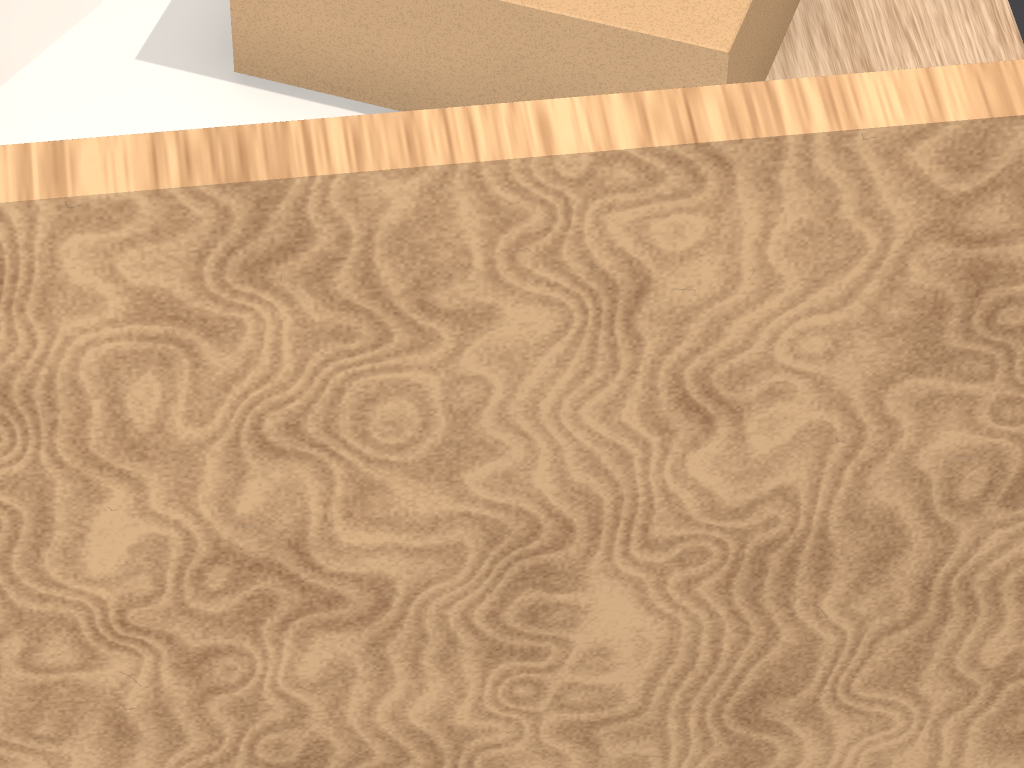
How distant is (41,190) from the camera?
2.722ft

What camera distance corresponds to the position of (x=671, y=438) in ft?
3.016

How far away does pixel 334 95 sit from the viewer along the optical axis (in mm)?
1553

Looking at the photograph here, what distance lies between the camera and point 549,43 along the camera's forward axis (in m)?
1.489

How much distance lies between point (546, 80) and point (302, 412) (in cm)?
63.0

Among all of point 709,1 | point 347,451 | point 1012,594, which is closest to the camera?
point 347,451

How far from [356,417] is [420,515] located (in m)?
0.043

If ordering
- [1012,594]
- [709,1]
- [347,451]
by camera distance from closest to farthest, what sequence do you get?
[347,451] < [1012,594] < [709,1]

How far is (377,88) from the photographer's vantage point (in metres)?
1.541

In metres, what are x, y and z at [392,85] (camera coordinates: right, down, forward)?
(-0.052, -0.131, 1.537)

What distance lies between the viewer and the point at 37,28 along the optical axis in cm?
158.3

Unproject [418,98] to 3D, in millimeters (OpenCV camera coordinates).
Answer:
(-41, -125, 1537)

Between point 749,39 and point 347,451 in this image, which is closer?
point 347,451

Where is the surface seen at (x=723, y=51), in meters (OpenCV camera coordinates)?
(0.088, -0.139, 1.460)

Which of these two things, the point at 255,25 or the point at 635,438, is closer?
the point at 635,438

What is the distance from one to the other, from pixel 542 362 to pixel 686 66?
1.962 ft

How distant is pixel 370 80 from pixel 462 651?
0.606m

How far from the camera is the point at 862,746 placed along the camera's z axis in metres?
1.029

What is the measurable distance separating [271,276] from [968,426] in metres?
0.199

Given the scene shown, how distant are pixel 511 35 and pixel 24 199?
0.683 metres

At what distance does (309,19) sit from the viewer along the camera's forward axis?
1.525 m

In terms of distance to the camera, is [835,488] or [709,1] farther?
[709,1]

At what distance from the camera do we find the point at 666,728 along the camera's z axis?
1010 millimetres
